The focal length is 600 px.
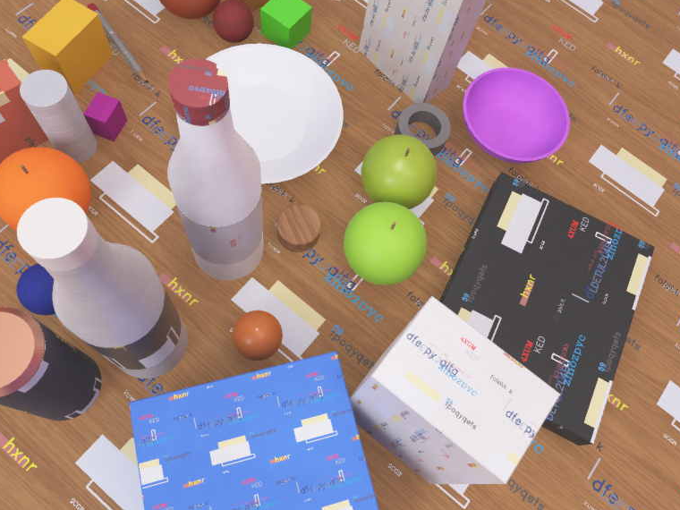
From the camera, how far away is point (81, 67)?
54.6 centimetres

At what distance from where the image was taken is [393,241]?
1.541ft

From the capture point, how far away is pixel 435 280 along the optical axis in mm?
530

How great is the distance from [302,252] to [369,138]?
0.136 metres

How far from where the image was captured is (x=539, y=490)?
0.475 metres

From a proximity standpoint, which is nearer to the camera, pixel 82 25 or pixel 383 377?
pixel 383 377

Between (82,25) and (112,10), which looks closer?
(82,25)

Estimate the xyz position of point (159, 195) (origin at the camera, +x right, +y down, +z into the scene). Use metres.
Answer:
(-0.160, -0.053, 0.531)

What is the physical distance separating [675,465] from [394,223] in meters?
0.310

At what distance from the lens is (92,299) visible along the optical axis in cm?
31.8

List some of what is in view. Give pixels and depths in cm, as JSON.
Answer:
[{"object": "pencil", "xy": [119, 45], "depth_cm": 57.3}, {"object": "box", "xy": [452, 402], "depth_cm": 32.7}, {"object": "bowl", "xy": [515, 115], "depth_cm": 59.8}, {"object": "plate", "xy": [282, 107], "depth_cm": 57.2}]

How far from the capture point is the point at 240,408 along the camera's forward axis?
40.1 cm

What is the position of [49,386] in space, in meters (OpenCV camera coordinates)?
(-0.179, 0.081, 0.372)

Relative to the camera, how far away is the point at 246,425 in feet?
1.303

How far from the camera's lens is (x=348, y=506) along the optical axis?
38.6cm

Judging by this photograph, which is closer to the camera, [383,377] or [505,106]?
[383,377]

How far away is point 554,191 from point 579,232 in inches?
2.37

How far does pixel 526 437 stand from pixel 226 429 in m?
0.190
